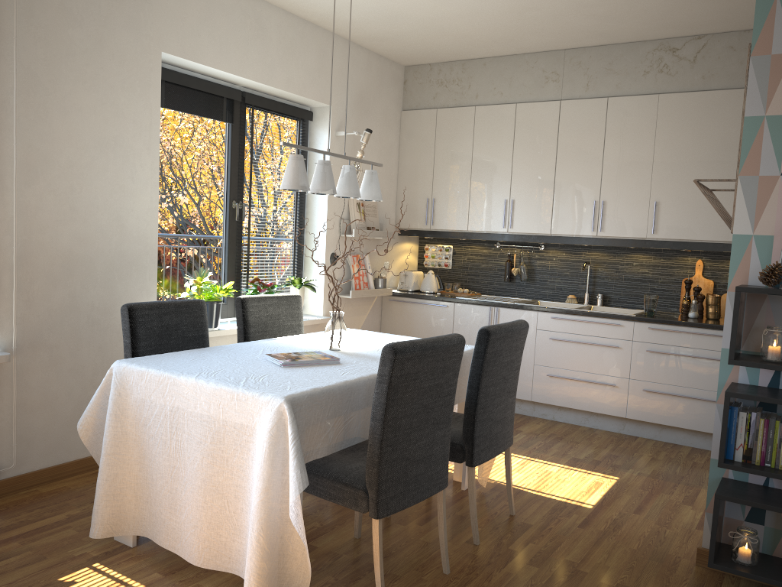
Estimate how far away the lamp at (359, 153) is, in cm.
509.2
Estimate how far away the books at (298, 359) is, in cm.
294.5
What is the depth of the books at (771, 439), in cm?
261.7
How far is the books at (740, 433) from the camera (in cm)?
266.5
